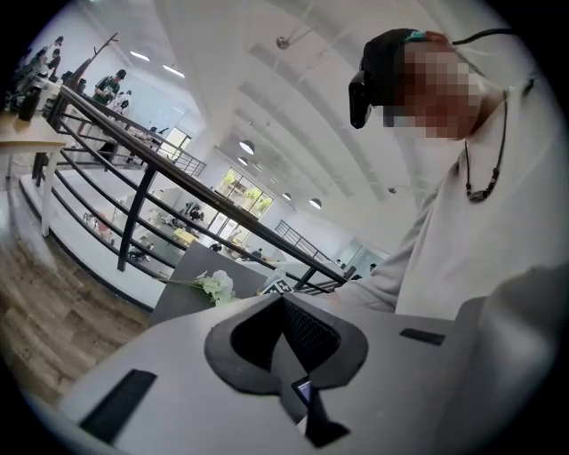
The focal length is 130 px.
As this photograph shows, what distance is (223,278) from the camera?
46.3cm

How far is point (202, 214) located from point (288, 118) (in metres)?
6.463

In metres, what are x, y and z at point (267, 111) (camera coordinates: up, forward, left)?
(3.668, 3.441, 0.493)

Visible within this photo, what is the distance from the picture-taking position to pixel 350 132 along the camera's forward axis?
103.66 inches

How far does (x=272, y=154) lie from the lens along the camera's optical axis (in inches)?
225.61

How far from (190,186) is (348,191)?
17.980ft

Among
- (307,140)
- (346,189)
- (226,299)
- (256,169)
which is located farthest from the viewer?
(256,169)

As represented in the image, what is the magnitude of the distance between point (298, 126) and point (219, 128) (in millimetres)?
3608

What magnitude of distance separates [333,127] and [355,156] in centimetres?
96.4

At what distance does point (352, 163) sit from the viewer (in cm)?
350.0

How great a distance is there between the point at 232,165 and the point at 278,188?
9.873 feet

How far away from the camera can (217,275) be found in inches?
19.34

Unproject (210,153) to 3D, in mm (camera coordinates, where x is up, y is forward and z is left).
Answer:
(3990, 6144, 3877)

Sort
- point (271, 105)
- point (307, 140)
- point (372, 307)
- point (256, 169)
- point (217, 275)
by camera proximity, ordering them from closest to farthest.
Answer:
point (372, 307) → point (217, 275) → point (271, 105) → point (307, 140) → point (256, 169)

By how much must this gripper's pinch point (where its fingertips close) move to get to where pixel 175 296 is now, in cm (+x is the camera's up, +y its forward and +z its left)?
(-15.7, 21.0, 33.6)

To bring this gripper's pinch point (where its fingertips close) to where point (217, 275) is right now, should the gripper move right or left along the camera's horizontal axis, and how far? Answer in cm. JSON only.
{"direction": "left", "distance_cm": 27.3}

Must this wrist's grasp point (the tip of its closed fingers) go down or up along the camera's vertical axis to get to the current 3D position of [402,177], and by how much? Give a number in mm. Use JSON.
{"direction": "up", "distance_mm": 1277}

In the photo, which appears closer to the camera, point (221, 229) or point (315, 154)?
point (315, 154)

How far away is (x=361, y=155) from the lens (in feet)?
9.996

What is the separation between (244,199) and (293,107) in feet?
19.282

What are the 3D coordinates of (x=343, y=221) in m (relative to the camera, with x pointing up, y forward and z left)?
(0.249, 5.299, -2.525)

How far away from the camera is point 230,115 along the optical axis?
424.9 cm

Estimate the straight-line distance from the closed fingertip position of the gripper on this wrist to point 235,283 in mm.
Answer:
589

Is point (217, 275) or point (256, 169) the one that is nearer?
point (217, 275)

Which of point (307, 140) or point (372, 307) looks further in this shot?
point (307, 140)

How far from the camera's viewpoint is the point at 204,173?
6.485 metres

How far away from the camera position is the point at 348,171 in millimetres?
3935
